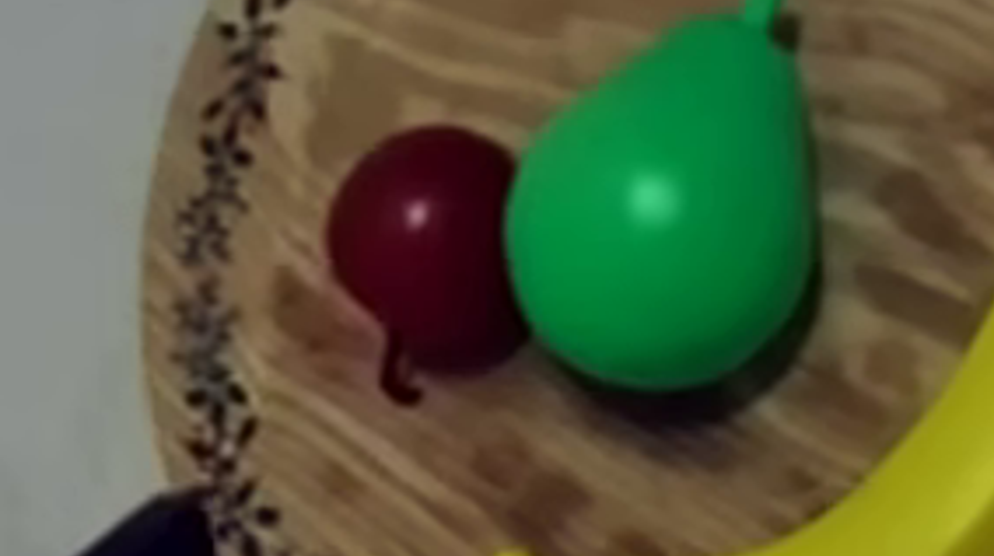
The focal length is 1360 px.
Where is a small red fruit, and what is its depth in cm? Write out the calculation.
Pixel: (421, 246)
Endpoints: (413, 131), (433, 371)
Size in the image = sqrt((433 - 413)^2 + (371 - 131)^2) = 241 px
Physical size: about 5.7 cm
Distance = focal length * physical size / size in the image = 1360 * 5.7 / 241 = 32.2 cm
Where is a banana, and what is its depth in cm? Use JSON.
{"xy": [887, 501], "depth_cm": 25.8}
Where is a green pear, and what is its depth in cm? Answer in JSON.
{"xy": [670, 211], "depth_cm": 27.0}
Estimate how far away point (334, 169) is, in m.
0.368
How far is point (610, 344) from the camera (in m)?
0.277
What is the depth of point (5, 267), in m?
0.413
